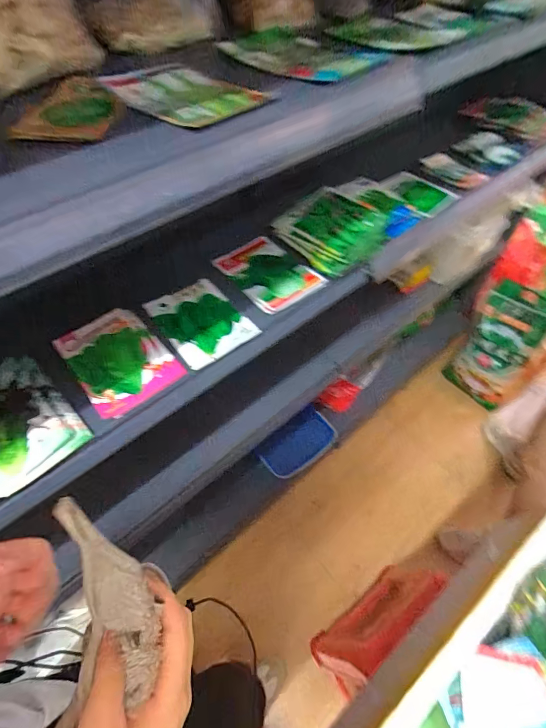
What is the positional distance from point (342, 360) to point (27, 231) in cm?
88.4

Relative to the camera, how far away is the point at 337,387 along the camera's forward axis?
1.419 metres

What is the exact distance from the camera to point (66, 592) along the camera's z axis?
73.4 centimetres

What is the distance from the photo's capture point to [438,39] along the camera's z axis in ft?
1.840

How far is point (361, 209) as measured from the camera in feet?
2.393

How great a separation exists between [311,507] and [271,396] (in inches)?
24.86

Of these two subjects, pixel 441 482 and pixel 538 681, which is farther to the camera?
pixel 441 482

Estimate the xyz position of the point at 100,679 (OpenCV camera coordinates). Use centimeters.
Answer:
(-9.9, 18.0, 21.0)

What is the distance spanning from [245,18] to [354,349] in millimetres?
801

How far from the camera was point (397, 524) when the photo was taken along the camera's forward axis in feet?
4.088

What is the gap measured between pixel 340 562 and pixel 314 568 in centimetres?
8.8

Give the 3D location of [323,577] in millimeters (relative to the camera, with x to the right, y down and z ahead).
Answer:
(170, 713, 1225)

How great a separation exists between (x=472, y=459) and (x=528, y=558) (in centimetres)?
103.0

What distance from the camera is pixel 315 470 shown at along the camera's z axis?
1.430 meters

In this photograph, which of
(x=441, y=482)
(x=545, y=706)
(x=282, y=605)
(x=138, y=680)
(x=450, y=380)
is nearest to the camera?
(x=138, y=680)

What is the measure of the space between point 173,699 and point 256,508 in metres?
1.057

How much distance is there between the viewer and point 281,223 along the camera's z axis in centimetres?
76.4

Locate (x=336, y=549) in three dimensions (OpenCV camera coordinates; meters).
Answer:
(0.218, 0.638, 1.264)

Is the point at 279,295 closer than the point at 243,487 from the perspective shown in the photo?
Yes

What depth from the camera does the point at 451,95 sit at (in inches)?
42.76

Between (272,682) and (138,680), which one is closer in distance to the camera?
(138,680)

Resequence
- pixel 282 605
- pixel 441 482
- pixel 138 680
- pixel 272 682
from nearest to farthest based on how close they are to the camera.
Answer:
pixel 138 680 → pixel 272 682 → pixel 282 605 → pixel 441 482

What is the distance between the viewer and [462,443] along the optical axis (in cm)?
152.6
